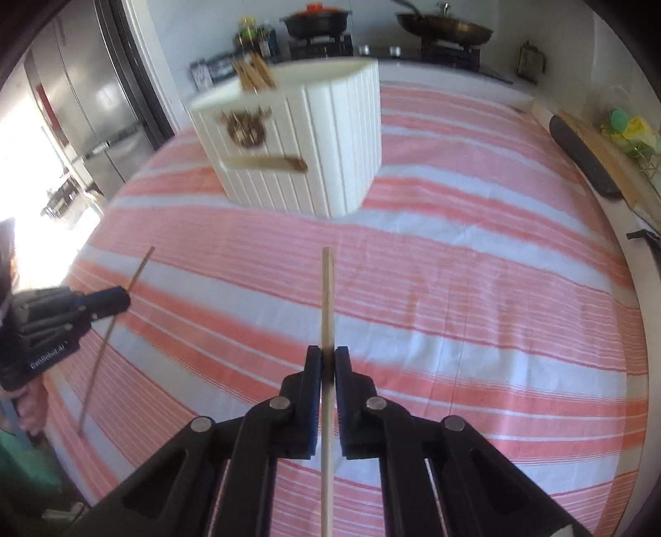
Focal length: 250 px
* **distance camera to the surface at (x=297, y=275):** 20.0 cm
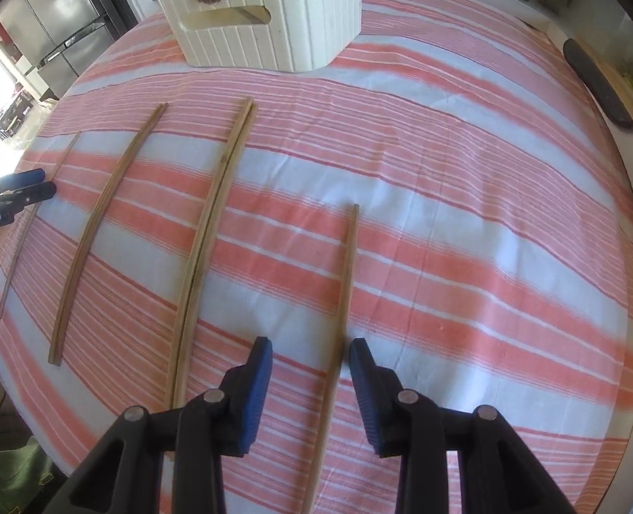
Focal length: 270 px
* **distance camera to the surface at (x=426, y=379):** 11.3 cm
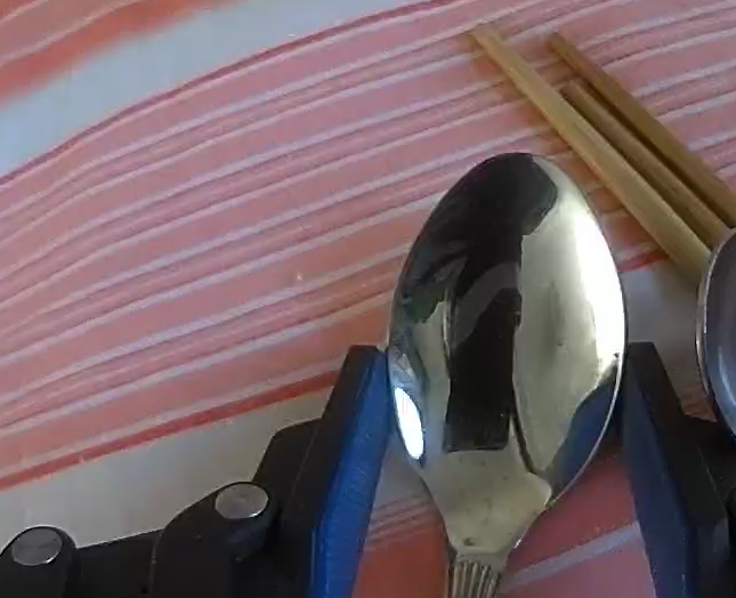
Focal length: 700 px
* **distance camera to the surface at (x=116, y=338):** 14.4 cm
